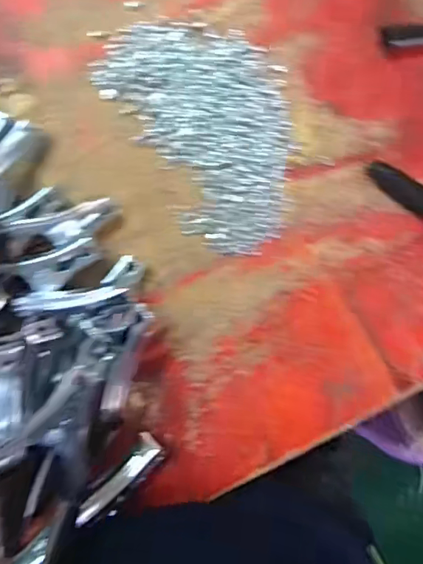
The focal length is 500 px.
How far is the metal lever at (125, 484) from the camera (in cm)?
37.1
